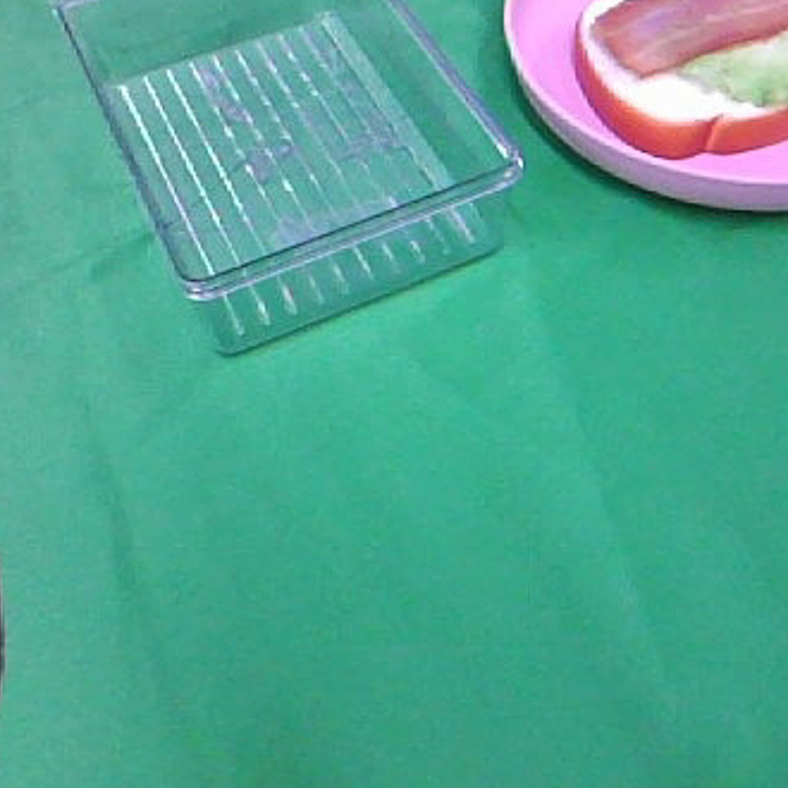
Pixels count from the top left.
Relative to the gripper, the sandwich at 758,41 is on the right.
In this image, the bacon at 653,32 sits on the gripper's right.
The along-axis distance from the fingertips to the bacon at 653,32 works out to 15.8 inches.
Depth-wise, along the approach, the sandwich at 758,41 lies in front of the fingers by 15.7 inches.
